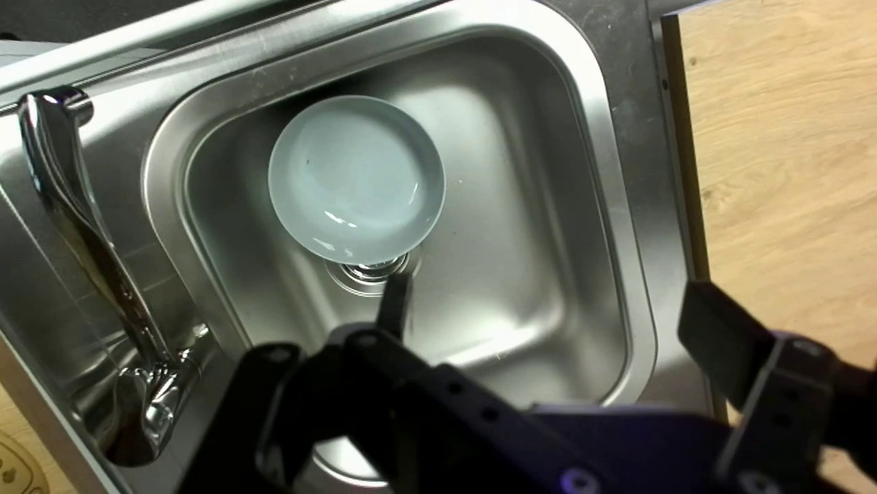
Input: 9 centimetres wide hole, the bowl pass or not
Output: No.
Input: What depth does the camera see the bowl at (cm)? Tell me briefly.
Output: Maybe 55.9 centimetres.
